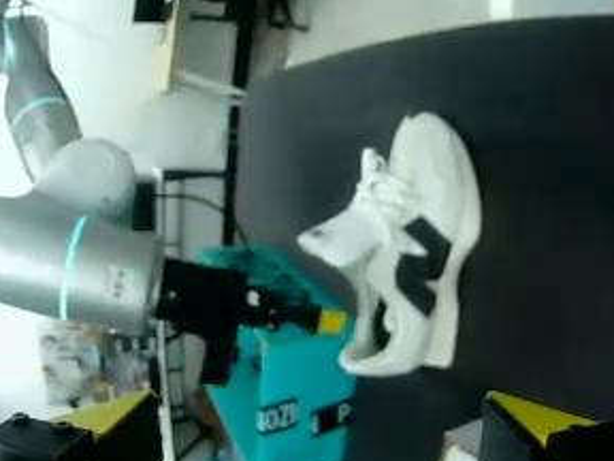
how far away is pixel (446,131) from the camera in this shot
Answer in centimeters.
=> 43.1 cm
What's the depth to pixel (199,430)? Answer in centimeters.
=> 356.2 cm
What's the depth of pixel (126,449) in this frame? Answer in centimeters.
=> 9.1 cm
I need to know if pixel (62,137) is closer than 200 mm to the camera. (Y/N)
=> N
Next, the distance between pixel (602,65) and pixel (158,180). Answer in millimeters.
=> 2945 mm
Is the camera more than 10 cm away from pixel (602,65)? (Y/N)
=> Y
